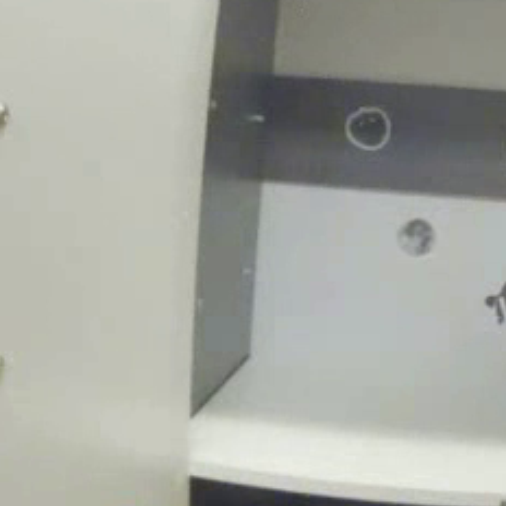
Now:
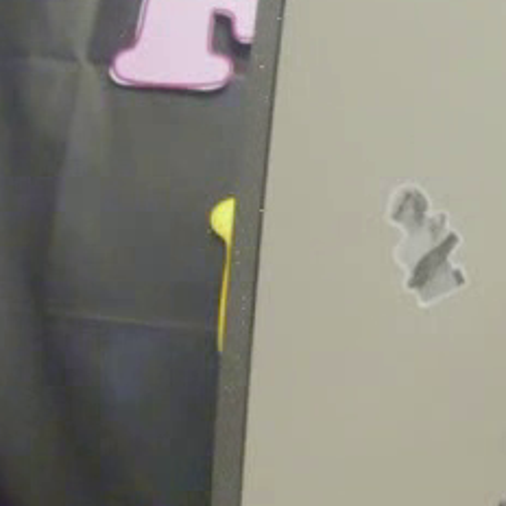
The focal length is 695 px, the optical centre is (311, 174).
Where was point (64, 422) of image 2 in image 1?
hidden
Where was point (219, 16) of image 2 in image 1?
out of view
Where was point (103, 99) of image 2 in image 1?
out of view
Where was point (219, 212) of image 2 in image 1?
hidden
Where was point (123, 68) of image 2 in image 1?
out of view
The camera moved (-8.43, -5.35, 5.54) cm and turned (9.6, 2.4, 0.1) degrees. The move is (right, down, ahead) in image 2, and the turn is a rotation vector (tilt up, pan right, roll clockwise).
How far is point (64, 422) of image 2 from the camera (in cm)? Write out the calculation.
Same point in image 1: hidden, so can't triangulate
Depth ~ 83.3 cm
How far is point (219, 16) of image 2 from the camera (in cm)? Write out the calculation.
Same point in image 1: out of view, so can't triangulate
Depth ~ 105.7 cm
